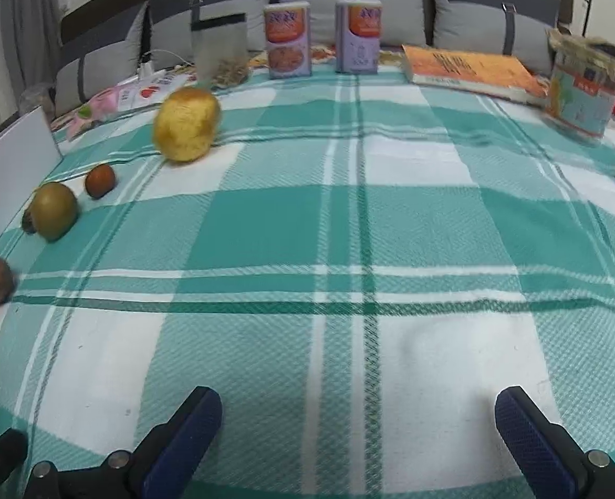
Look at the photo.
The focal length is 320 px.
Q1. Give the depth of the spot at pixel (523, 354) relative to the camera. A rough figure will do.
A1. around 11 cm

Q2. When you look at this photo, can you tell me which of the two, the spot at pixel (584, 283) or the spot at pixel (101, 292), is positioned farther away from the camera that took it?
A2. the spot at pixel (101, 292)

Q3. camera to the spot at pixel (553, 492) distance pls
A rough figure will do.
A3. around 4 cm

